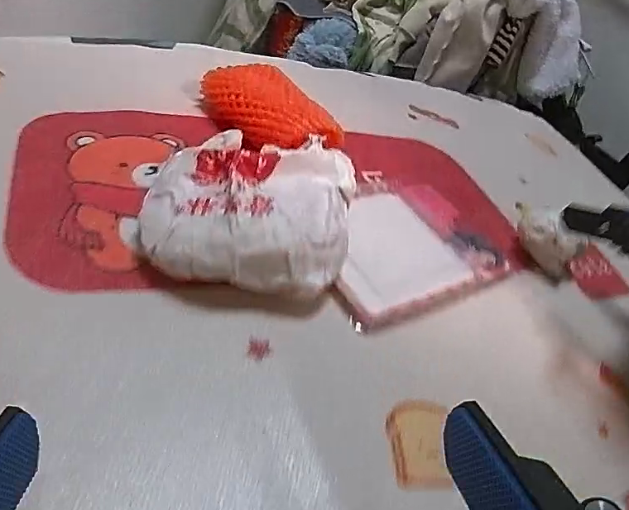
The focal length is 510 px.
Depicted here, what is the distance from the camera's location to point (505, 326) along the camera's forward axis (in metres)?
0.312

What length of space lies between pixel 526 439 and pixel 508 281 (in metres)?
0.133

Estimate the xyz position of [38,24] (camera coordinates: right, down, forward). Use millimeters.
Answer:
(-577, -509, 901)

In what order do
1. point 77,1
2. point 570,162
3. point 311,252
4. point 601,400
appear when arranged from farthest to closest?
point 77,1 → point 570,162 → point 601,400 → point 311,252

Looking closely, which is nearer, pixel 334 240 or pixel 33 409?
pixel 33 409

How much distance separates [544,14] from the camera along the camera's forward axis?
837mm

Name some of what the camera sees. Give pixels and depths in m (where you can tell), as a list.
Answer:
- orange foam net [271, 111]
- flat pink-edged packet [407, 251]: 0.322 m
- white plastic bag [250, 218]: 0.244 m

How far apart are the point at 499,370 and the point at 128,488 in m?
0.212

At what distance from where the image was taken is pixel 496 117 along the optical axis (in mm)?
640

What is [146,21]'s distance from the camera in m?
1.063

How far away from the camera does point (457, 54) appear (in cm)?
83.3

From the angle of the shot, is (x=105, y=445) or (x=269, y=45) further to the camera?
(x=269, y=45)

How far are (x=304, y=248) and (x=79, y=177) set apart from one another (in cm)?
14.7

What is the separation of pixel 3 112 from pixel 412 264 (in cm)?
30.2

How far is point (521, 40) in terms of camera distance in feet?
2.970

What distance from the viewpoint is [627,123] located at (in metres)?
1.253

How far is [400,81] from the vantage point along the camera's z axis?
0.638 meters

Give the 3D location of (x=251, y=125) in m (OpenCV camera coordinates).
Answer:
(-0.043, -0.092, 0.349)
